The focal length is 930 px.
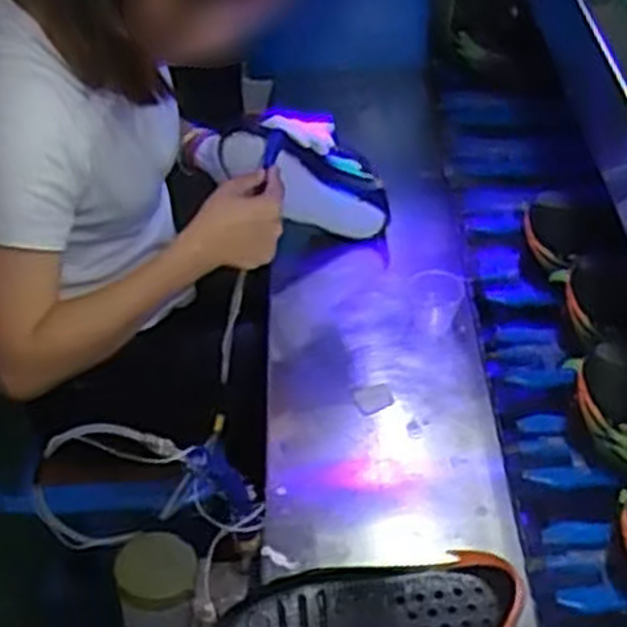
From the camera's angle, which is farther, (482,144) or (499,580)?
(482,144)

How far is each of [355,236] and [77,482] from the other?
50.1 centimetres

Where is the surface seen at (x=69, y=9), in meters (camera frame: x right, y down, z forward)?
(-0.230, -0.286, 0.909)

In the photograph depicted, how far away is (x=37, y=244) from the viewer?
3.000ft

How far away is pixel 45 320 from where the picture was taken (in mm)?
941

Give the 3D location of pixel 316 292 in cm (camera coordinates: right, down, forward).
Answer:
(0.5, -2.6, 122.2)

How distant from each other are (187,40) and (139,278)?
0.24 meters

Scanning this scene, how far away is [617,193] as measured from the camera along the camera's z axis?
46.15 inches

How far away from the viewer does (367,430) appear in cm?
99.1

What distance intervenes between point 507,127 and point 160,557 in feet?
3.03

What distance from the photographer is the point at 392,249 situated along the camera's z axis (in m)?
1.22

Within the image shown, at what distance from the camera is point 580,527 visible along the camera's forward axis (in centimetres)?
91.3

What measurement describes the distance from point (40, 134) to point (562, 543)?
0.65 metres

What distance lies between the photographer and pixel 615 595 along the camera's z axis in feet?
2.79

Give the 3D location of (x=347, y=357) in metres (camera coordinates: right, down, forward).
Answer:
(0.039, 0.051, 1.068)

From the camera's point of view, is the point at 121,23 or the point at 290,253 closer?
the point at 121,23

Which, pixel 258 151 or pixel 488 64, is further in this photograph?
pixel 488 64

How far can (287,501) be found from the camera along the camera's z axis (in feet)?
3.02

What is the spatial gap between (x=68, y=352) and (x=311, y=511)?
0.967 ft

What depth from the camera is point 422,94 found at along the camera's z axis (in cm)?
169.0

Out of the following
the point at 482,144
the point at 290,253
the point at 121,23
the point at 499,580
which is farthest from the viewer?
the point at 482,144

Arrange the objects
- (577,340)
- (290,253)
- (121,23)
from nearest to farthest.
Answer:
(121,23) < (577,340) < (290,253)

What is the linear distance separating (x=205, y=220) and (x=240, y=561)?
34.7 centimetres
